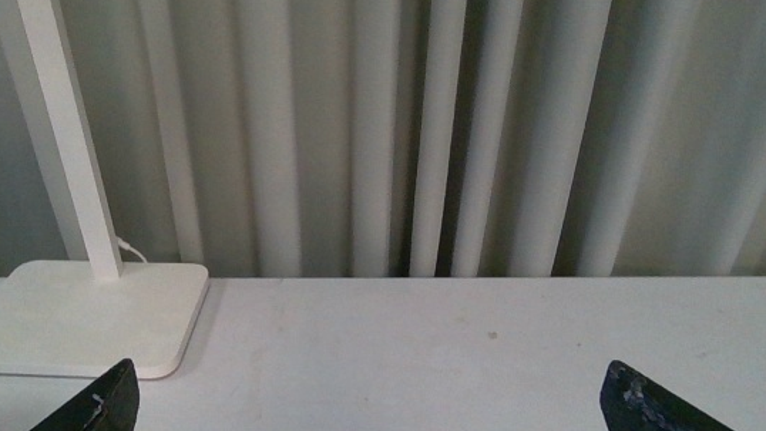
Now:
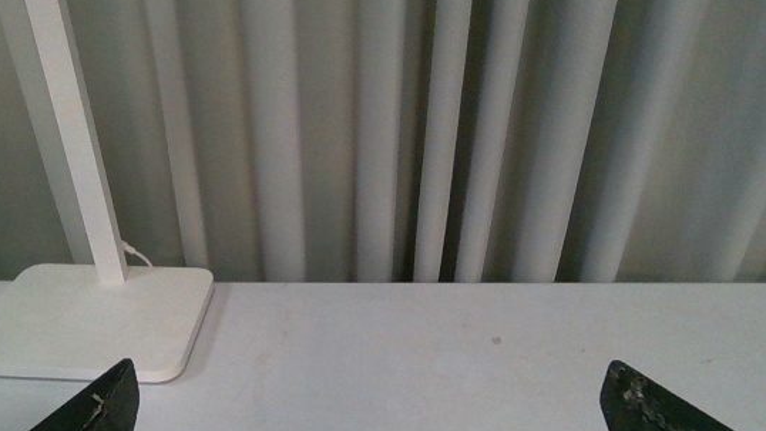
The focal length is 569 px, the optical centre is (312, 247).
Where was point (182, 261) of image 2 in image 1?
[178, 256]
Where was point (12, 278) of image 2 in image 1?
[5, 274]
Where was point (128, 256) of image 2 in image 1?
[123, 252]
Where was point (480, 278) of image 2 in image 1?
[476, 272]
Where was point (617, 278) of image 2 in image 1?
[613, 272]
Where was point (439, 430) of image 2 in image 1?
[435, 425]
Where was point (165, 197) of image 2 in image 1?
[160, 192]
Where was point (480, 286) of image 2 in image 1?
[476, 281]
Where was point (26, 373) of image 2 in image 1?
[20, 370]
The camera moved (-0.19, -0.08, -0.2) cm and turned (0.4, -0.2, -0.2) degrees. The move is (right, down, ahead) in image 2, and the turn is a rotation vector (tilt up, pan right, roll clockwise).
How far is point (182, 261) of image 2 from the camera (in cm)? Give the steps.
Same point in image 1: (178, 256)
Lens distortion: small
Corrected for the turn = (178, 256) rotated by (-0.4, 0.2, 0.2) degrees = (180, 260)
Shift in x = 180 - 182 = -2 px, too small to triangulate
Depth: about 65.0 cm
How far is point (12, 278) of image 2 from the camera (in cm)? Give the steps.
Same point in image 1: (5, 274)
Lens distortion: small
Corrected for the turn = (5, 274) rotated by (-0.4, 0.2, 0.2) degrees = (7, 277)
Shift in x = 7 - 12 = -5 px, too small to triangulate
Depth: about 68.1 cm
